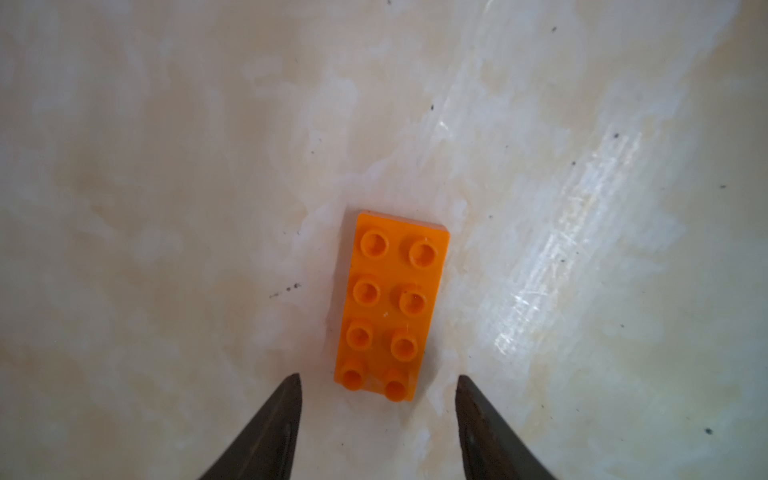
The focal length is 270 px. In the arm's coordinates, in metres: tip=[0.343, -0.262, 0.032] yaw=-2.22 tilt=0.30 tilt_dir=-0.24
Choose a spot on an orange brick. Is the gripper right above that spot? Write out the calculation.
Orange brick: pixel (398, 252)
Spot straight below the gripper: (380, 378)
Gap right in the image ~ 0.006 m
Gap up in the image ~ 0.045 m
Image right, in the arm's axes = (cos(yaw), sin(yaw)) = (cos(-2.22), sin(-2.22)) = (-0.605, -0.797)
Image up, in the arm's axes = (-sin(yaw), cos(yaw)) = (0.797, -0.605)
Move = gap right * image right + gap up * image up = 0.006 * (-0.605, -0.797) + 0.045 * (0.797, -0.605) = (0.032, -0.032) m
Goal = tip + move = (0.343, -0.262) + (0.032, -0.032) = (0.375, -0.294) m
Length of the move = sqrt(0.032**2 + (-0.032)**2) = 0.045 m
Lined up (within 0.02 m)? 0.045 >= 0.02, so no
